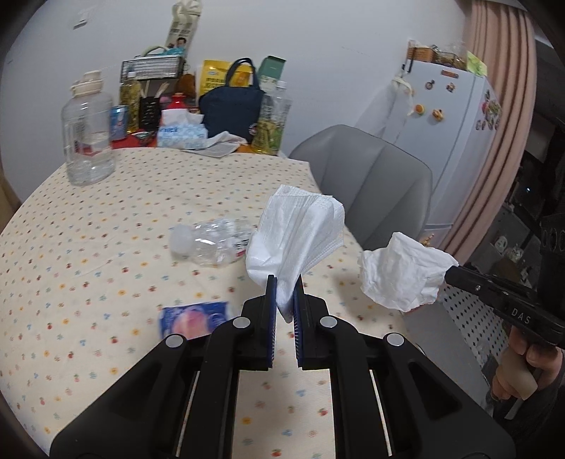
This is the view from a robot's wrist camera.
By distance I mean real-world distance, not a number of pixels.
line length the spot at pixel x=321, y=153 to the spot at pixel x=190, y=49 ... 74.0 cm
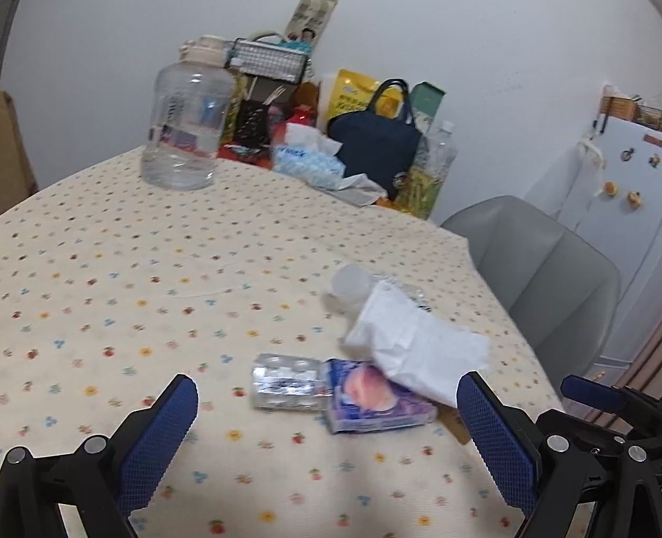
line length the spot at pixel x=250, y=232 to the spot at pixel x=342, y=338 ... 18.0 cm
